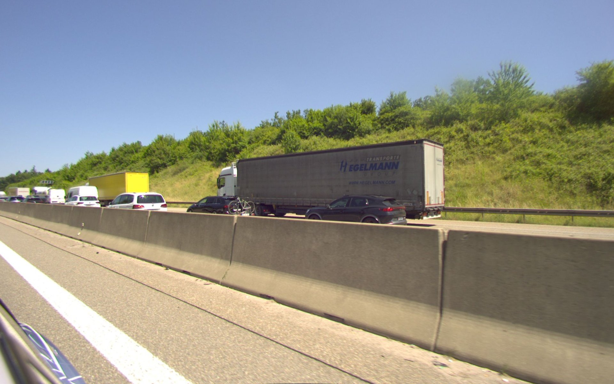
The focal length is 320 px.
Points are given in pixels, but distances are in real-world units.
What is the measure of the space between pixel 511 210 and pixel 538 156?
360 inches

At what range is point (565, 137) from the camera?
24.1 meters

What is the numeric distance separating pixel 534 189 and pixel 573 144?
570 centimetres

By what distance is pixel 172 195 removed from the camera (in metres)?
51.4

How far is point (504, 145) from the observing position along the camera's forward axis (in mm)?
26642

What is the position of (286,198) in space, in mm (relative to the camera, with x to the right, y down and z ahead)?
(-998, 468, 19527)

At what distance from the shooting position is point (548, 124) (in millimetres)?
26331

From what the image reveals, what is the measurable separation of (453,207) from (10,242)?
17579 mm

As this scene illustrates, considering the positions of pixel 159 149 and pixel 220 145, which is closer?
pixel 220 145

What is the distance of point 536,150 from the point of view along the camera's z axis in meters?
23.8

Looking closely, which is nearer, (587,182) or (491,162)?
(587,182)

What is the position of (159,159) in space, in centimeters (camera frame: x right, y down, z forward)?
(-3243, -700, 7247)

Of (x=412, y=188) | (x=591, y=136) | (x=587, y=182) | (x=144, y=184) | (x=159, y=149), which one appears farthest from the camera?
(x=159, y=149)

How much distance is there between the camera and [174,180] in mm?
57635

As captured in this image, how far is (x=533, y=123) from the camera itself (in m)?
27.1

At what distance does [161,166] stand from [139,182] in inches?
1450

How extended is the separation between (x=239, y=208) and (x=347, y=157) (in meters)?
6.56

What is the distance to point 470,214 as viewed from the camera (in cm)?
1901

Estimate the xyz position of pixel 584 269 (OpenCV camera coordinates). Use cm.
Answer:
(221, 60, 250)

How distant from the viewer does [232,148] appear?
188 feet

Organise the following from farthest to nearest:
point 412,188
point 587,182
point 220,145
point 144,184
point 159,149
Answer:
point 159,149 > point 220,145 > point 144,184 > point 587,182 > point 412,188

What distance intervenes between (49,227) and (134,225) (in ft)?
30.0

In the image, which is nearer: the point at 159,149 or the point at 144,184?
the point at 144,184
